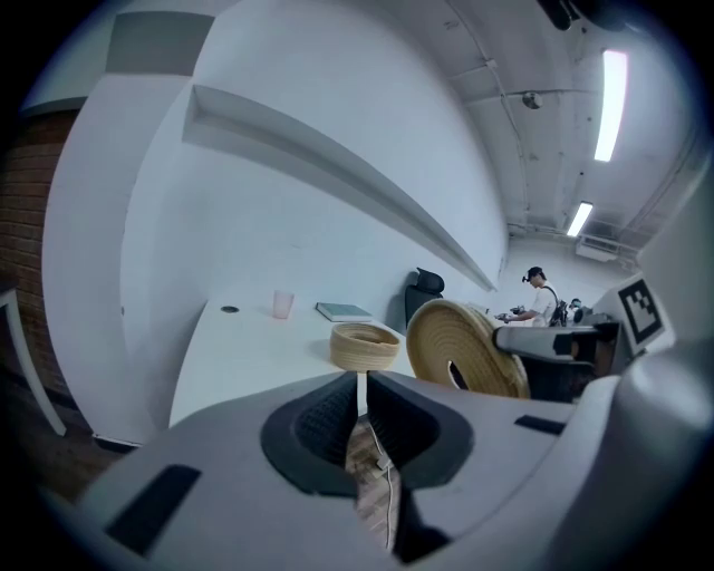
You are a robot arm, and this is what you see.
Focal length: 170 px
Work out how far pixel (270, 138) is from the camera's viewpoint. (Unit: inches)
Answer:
20.4 inches.
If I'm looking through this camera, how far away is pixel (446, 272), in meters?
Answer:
1.731 meters.
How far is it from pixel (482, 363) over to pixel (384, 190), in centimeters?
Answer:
95.6 centimeters.
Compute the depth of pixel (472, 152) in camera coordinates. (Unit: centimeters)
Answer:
135.4 centimeters.
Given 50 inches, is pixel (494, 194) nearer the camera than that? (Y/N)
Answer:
N.
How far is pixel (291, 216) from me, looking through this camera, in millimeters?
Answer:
674 millimeters.
